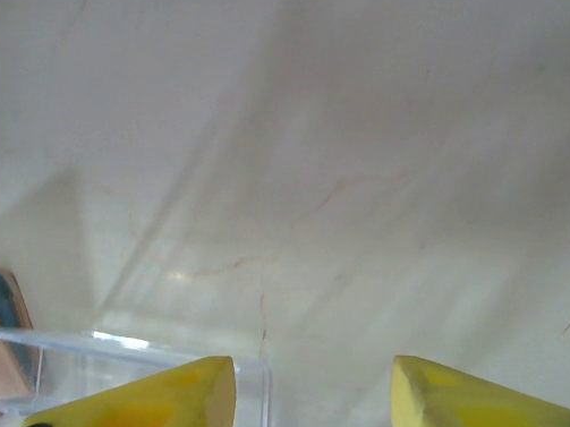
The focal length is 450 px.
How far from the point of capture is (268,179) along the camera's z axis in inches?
7.76

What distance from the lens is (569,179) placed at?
0.156m

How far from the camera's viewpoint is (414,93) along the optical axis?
0.175 meters

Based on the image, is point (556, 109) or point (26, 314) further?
point (26, 314)

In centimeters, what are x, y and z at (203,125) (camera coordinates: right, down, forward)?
(-3.7, -4.1, 20.7)

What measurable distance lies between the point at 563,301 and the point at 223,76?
0.167 meters

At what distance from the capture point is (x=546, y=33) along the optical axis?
0.518 feet

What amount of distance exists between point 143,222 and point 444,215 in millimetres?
140

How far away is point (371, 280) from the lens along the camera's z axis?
182mm

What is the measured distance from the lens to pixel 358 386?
7.28 inches

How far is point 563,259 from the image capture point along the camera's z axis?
0.157 meters

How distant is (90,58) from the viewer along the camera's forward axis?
228 millimetres

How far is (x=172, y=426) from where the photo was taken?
64 millimetres

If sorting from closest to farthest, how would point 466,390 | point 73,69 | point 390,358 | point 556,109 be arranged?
point 466,390 < point 556,109 < point 390,358 < point 73,69

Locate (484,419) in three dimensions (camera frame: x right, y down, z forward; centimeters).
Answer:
(3.2, 3.3, 6.9)

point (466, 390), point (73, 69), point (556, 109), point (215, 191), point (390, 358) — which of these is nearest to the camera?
point (466, 390)

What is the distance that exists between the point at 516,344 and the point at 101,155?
0.207 m

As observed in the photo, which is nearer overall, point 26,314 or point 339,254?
point 339,254

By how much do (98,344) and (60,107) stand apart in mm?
124

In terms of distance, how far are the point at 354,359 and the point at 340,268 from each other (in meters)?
0.039

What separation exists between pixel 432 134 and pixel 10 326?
0.231 metres

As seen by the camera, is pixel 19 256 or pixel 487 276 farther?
pixel 19 256

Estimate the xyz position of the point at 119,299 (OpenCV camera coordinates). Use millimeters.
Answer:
(-83, 43, 226)
